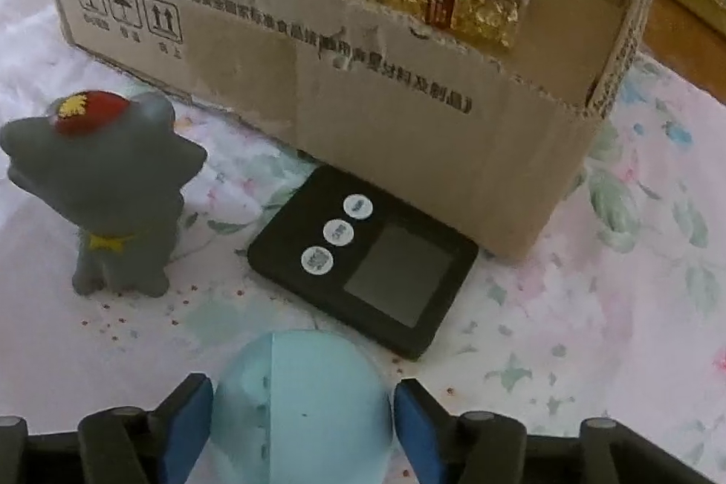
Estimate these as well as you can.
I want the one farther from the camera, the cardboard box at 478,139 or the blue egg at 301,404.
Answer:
cardboard box
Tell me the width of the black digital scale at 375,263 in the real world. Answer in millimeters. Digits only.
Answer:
69
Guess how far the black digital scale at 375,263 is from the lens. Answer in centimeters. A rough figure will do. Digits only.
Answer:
19
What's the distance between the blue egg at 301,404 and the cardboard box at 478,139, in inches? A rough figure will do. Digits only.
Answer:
4
